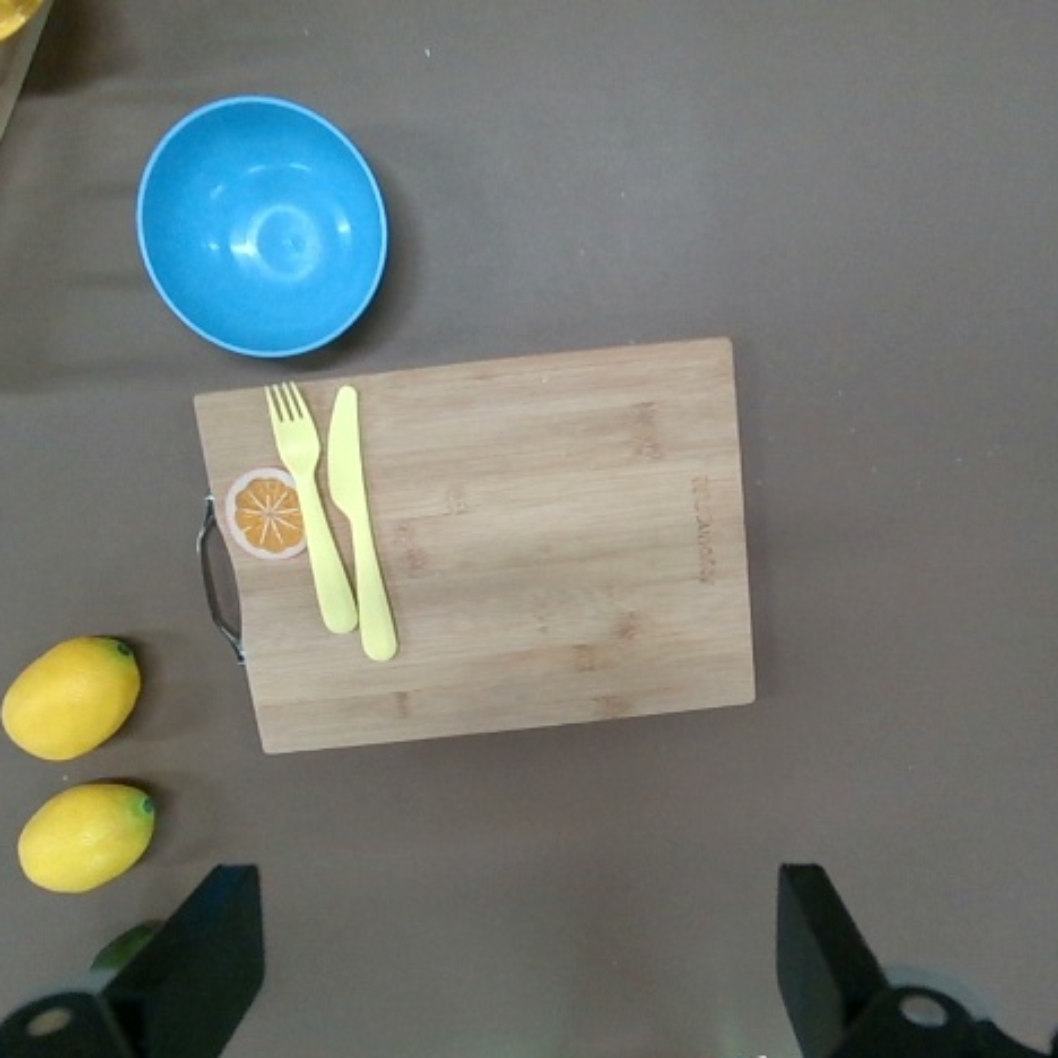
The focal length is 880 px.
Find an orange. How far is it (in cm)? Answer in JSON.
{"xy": [265, 518], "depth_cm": 54.0}
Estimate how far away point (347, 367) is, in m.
0.538
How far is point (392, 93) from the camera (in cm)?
50.7
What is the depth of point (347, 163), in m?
0.480
